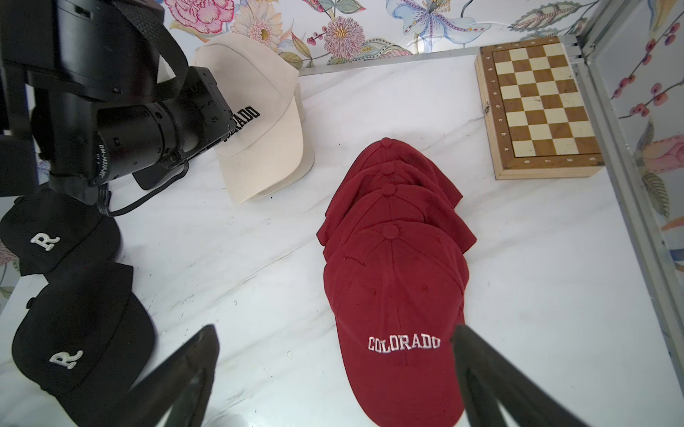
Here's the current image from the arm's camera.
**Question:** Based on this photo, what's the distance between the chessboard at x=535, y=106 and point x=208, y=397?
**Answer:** About 50.4 centimetres, straight-line.

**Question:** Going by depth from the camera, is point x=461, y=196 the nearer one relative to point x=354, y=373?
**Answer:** No

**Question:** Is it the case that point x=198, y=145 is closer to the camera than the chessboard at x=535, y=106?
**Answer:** Yes

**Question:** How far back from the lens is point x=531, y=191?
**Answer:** 35.8 centimetres, roughly.

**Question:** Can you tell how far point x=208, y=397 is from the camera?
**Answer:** Its depth is about 8.9 centimetres.

